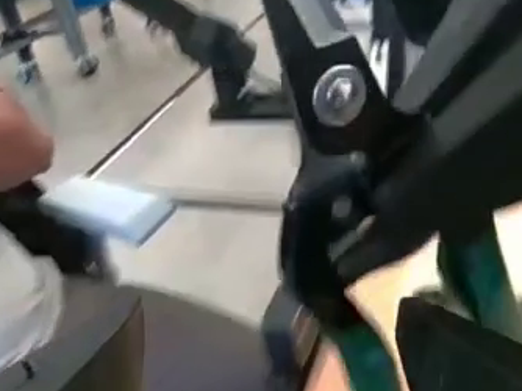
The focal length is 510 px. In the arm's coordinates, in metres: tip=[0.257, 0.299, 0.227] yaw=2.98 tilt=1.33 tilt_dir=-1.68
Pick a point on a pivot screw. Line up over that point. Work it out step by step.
Pivot screw: pixel (339, 93)
Spot straight below the gripper: (278, 319)
Gap right in the picture ≈ 0.019 m
Gap up in the picture ≈ 0.004 m
Picture right, in the arm's axes = (cos(yaw), sin(yaw)) = (cos(2.98), sin(2.98)) = (-0.987, 0.161)
Picture up, in the arm's axes = (-sin(yaw), cos(yaw)) = (-0.161, -0.987)
Move = gap right × picture right + gap up × picture up = 0.019 × (-0.987, 0.161) + 0.004 × (-0.161, -0.987) = (-0.019, -0.001) m
Goal = tip + move = (0.257, 0.299) + (-0.019, -0.001) = (0.238, 0.298) m
Length of the move = √((-0.019)² + (-0.001)²) = 0.019 m
Lined up before the move (within 0.02 m)? 0.019 < 0.02, so yes
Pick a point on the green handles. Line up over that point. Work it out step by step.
Green handles: pixel (372, 385)
Spot straight below the gripper: (278, 319)
Gap right in the picture ≈ 0.018 m
Gap up in the picture ≈ -0.005 m
Picture right, in the arm's axes = (cos(yaw), sin(yaw)) = (cos(2.98), sin(2.98)) = (-0.987, 0.161)
Picture up, in the arm's axes = (-sin(yaw), cos(yaw)) = (-0.161, -0.987)
Move = gap right × picture right + gap up × picture up = 0.018 × (-0.987, 0.161) + (-0.005) × (-0.161, -0.987) = (-0.017, 0.008) m
Goal = tip + move = (0.257, 0.299) + (-0.017, 0.008) = (0.240, 0.307) m
Length of the move = √((-0.017)² + 0.008²) = 0.019 m
Lined up before the move (within 0.02 m)? 0.019 < 0.02, so yes
